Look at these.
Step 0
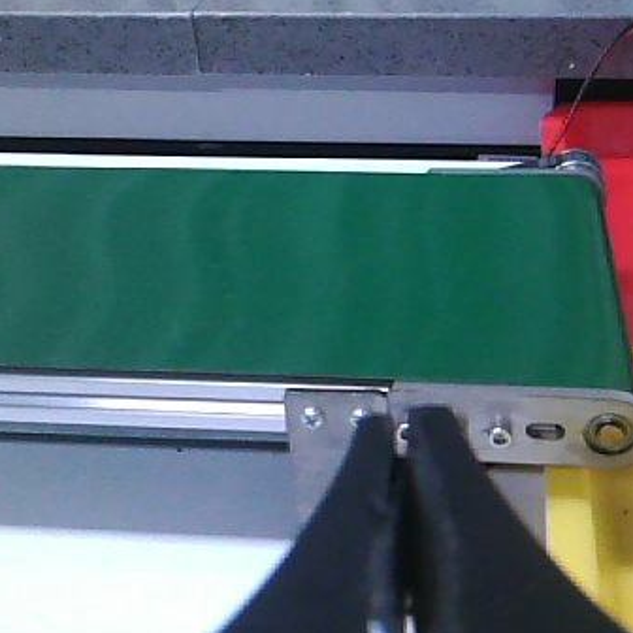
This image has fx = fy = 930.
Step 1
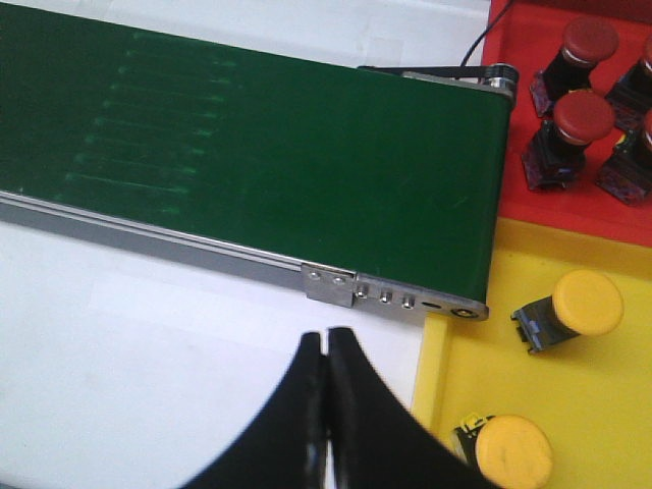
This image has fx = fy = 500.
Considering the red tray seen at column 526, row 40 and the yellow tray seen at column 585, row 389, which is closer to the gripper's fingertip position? the yellow tray
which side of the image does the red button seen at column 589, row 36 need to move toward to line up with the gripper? left
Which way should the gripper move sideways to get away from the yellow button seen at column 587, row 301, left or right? left
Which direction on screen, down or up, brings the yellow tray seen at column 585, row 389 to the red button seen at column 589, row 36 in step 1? up
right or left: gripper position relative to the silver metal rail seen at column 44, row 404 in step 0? right
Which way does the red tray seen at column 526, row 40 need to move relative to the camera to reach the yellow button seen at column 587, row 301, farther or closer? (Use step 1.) closer
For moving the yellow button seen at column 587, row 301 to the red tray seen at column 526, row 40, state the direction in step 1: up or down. up
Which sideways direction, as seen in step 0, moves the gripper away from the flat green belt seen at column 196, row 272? right
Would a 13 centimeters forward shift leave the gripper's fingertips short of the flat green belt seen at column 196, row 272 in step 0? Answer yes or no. yes
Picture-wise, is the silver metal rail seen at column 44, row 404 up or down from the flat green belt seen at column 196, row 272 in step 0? down
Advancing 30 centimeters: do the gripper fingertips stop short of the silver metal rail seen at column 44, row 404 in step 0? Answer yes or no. no
